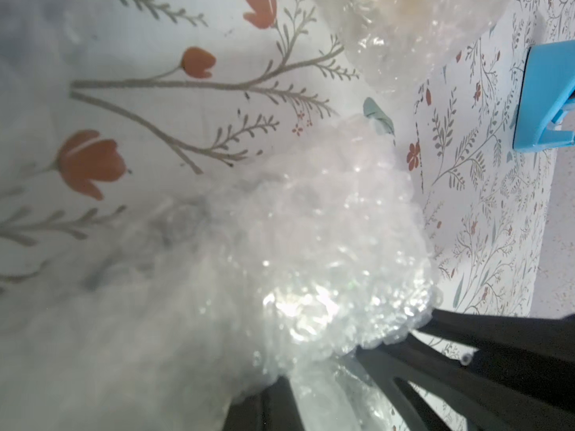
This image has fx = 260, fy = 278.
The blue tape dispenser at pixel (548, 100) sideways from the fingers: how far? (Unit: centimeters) right 29.9 centimeters
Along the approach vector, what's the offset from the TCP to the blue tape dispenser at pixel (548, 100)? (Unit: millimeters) 246 millimeters
